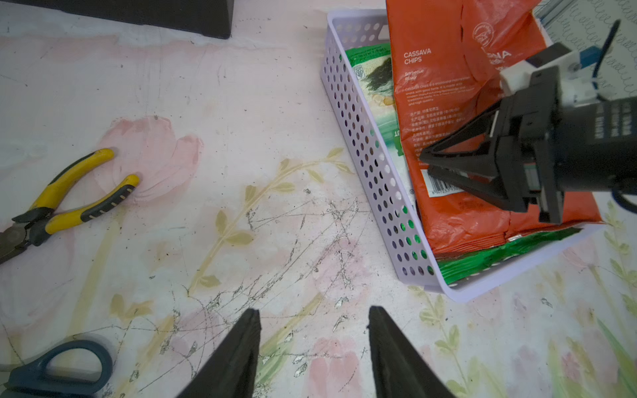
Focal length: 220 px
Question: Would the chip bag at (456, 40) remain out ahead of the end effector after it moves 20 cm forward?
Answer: yes

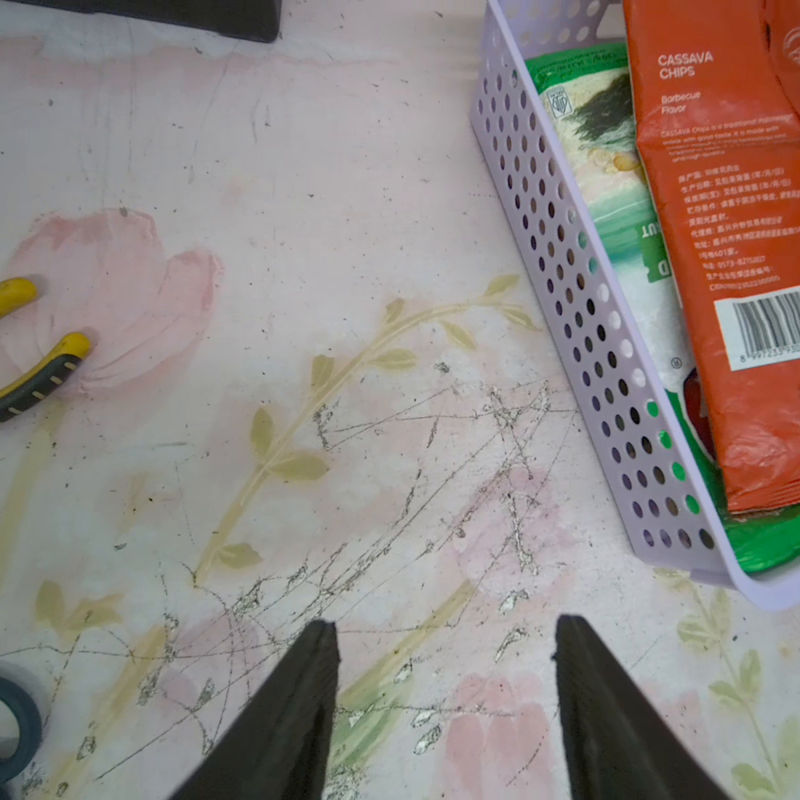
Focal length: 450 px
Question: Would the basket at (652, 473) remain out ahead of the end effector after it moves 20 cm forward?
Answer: no

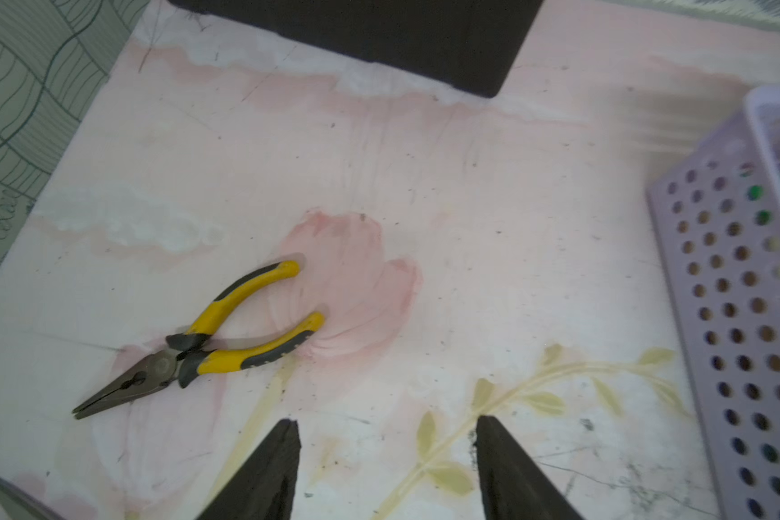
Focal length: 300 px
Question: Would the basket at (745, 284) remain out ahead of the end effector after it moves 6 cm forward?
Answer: yes

